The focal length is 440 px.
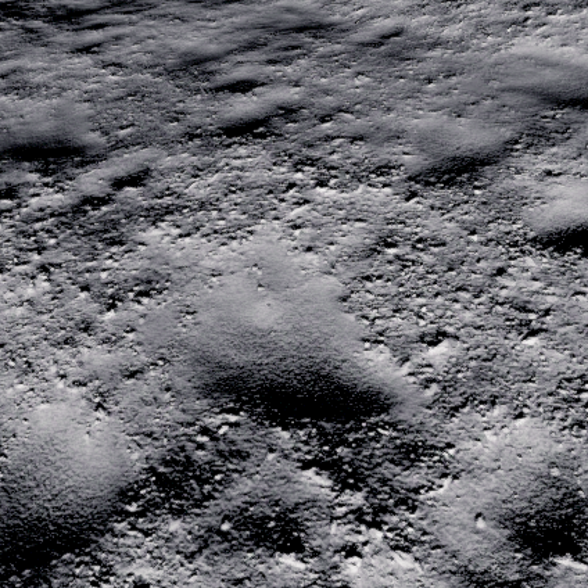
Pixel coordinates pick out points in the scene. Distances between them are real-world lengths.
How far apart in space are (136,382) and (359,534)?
166 centimetres

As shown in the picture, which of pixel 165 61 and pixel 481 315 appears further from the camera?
pixel 165 61

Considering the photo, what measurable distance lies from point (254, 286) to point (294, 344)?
59 centimetres

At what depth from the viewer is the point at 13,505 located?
269 centimetres

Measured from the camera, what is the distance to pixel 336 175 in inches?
159

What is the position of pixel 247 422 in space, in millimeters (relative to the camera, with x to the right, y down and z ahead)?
(-304, 785, 2865)

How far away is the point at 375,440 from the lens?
276 cm

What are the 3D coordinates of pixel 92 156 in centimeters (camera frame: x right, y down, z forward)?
(-224, -153, 460)

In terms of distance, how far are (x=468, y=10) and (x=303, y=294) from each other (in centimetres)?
519

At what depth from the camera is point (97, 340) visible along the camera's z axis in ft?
10.7

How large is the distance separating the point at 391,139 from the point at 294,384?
264cm

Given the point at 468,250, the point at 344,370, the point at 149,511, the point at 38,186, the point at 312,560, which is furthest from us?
the point at 38,186

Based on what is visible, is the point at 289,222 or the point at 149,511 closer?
the point at 149,511

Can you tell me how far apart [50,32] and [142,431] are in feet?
26.2

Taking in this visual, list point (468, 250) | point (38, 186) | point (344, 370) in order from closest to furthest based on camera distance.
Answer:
point (344, 370) → point (468, 250) → point (38, 186)

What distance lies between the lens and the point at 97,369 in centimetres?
314

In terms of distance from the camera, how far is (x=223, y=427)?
2.86m

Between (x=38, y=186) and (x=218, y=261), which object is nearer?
(x=218, y=261)

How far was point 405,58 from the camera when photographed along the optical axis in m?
5.36

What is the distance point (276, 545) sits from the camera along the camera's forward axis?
8.21 ft

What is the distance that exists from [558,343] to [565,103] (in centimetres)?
277

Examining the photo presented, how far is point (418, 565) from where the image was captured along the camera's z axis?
2.43 meters

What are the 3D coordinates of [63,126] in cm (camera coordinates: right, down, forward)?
(-288, -208, 510)
